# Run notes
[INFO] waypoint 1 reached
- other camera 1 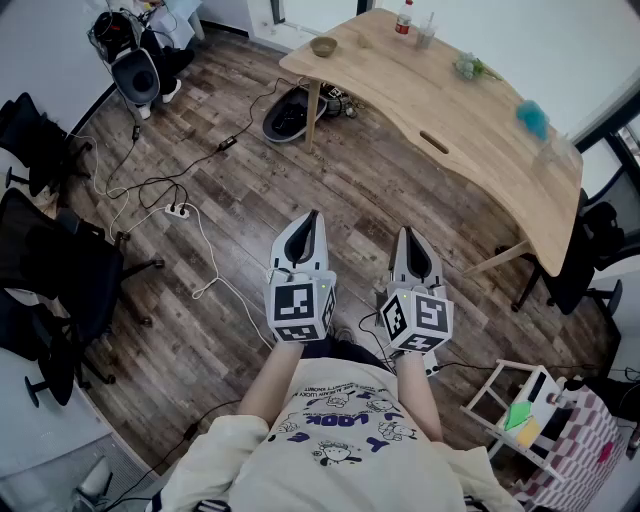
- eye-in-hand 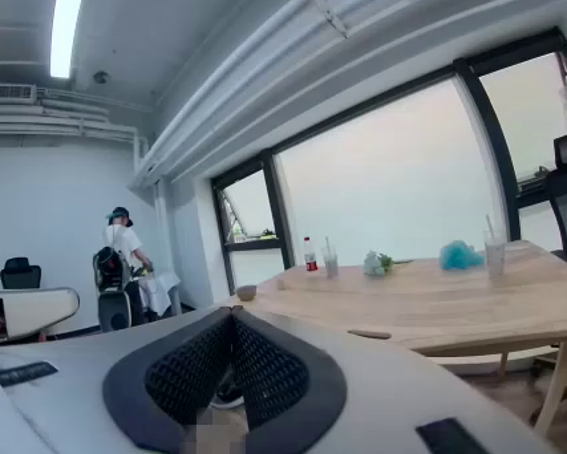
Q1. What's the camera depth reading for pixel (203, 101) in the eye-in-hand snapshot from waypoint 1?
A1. 1.10 m

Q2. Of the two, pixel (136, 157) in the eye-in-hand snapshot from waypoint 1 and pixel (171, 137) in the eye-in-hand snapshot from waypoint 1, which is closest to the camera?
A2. pixel (171, 137) in the eye-in-hand snapshot from waypoint 1

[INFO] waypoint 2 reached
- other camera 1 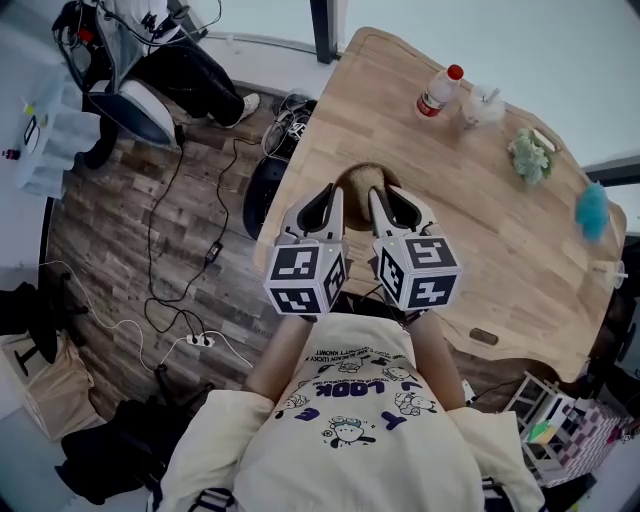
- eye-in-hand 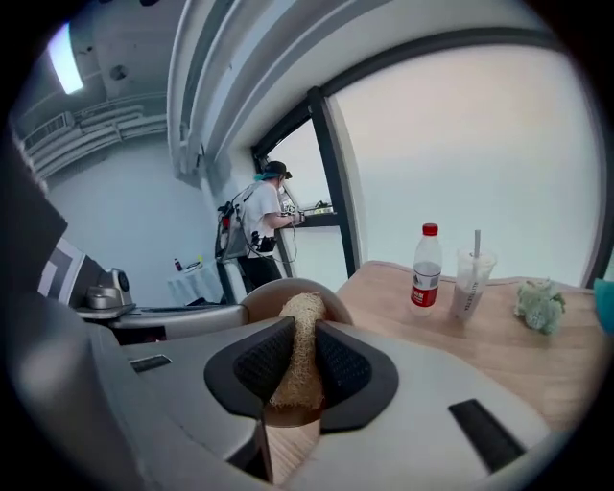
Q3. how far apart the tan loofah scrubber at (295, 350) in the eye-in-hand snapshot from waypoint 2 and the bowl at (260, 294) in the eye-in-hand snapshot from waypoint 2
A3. 0.06 m

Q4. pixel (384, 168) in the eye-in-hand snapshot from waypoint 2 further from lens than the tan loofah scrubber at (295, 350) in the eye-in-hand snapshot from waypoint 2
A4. yes

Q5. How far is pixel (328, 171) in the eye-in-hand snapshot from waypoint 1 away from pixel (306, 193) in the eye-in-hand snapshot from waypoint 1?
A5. 0.27 m

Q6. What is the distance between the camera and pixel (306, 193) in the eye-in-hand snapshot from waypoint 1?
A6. 1.73 m

